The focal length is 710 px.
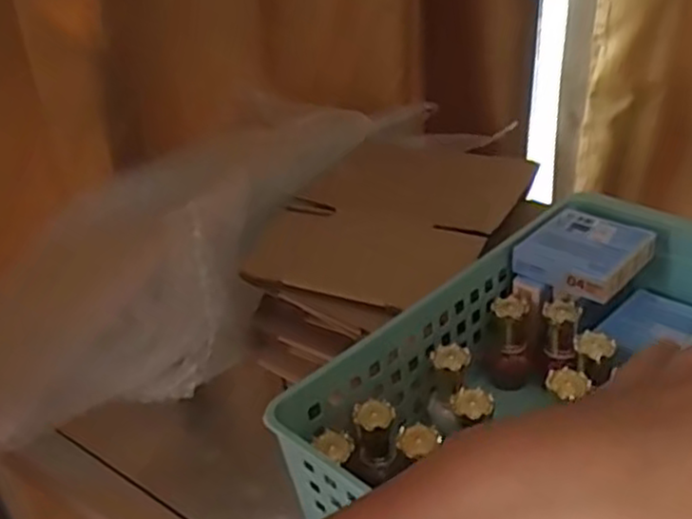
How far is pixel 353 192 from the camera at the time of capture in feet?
1.841

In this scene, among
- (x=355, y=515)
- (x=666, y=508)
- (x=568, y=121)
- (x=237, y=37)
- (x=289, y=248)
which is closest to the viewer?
(x=666, y=508)

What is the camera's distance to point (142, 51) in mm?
592

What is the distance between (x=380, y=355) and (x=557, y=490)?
0.185 meters

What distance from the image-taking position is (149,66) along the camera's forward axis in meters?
0.602

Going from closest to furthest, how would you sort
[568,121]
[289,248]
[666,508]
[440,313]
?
1. [666,508]
2. [440,313]
3. [289,248]
4. [568,121]

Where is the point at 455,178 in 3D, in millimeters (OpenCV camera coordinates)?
(95, -70, 615)

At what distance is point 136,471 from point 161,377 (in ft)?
0.927

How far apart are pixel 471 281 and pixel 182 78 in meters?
0.345

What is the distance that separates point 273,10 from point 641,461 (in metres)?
0.545

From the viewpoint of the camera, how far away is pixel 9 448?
0.436 meters

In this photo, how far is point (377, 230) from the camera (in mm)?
581

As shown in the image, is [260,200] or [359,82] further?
[359,82]

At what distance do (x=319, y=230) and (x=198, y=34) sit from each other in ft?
0.720

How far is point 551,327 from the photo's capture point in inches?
17.36

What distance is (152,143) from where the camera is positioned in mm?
639

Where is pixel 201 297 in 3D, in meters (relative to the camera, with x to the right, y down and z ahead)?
(-0.097, 0.026, 0.473)

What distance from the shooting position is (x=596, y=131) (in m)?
1.025

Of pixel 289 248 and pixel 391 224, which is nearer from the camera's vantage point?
pixel 289 248

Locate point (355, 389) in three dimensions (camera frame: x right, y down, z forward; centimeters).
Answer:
(0.5, 7.1, 38.8)

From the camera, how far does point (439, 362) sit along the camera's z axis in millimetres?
405

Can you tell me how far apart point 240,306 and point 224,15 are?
279mm

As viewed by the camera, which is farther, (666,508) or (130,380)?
(130,380)
